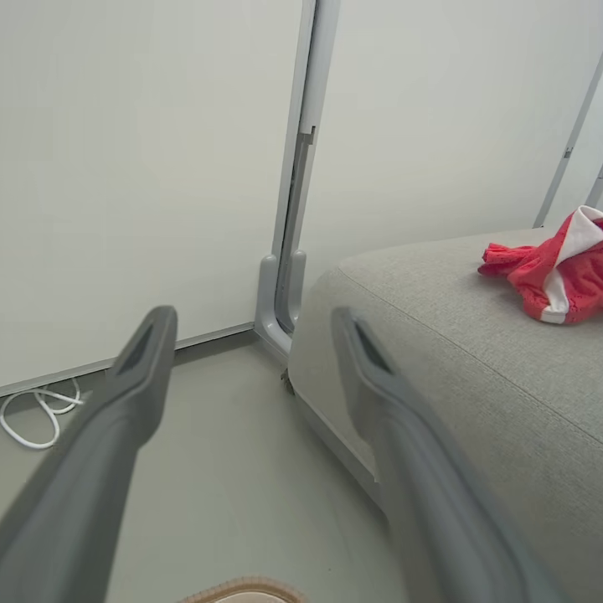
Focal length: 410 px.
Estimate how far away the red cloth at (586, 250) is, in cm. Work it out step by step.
Actual size ≈ 11.8 cm
Endpoints: (585, 206), (588, 316)
Apparent size = sqrt((588 - 585)^2 + (316 - 206)^2) = 110 px
Distance = focal length * actual size / apparent size = 410 * 11.8 / 110 = 44.0 cm
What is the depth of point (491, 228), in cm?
128.3
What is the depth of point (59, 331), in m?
0.68
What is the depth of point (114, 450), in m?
0.07
